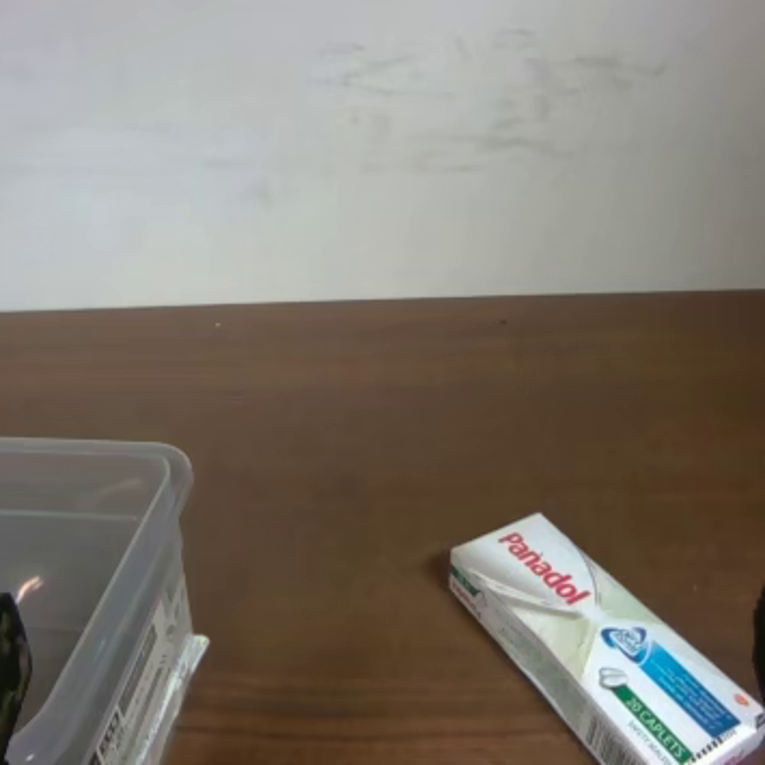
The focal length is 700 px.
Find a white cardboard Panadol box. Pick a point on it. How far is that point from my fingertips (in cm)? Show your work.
Where the fingertips would meet: pixel (360, 631), depth: about 9.5 cm
White cardboard Panadol box: pixel (643, 699), depth: about 23.8 cm
Ahead = object depth - fingertip depth = 23.8 - 9.5 = 14.3 cm
Right of the fingertips: about 9.7 cm
Down from the fingertips: about 7.7 cm
Straight-line distance = sqrt(ahead^2 + right^2 + down^2) = sqrt(14.3^2 + 9.7^2 + 7.7^2) = 18.9 cm
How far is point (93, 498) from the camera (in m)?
0.27
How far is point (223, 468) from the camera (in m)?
0.42
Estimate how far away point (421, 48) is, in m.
0.53
